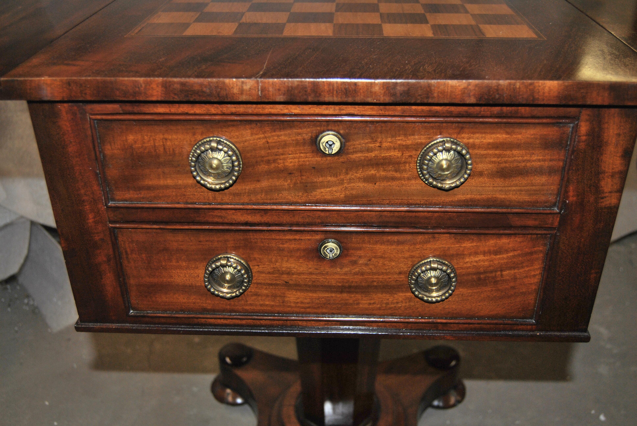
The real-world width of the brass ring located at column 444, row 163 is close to 0.045 meters.
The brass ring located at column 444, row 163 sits 0.748 meters from the camera.
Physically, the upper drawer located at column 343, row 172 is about 0.402 meters in length.
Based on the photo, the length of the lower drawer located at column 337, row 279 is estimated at 0.388 meters.
